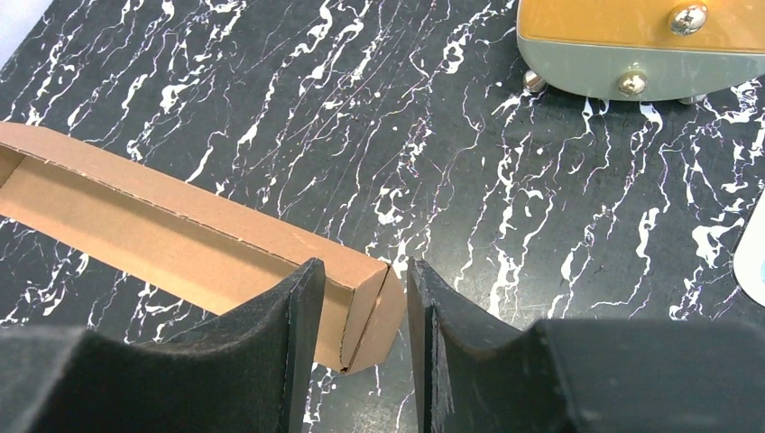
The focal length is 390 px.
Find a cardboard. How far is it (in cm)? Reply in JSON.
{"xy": [200, 245], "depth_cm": 22.0}
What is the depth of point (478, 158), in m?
0.412
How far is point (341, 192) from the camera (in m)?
0.420
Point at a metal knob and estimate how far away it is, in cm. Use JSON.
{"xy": [692, 18], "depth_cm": 27.3}
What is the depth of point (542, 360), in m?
0.036
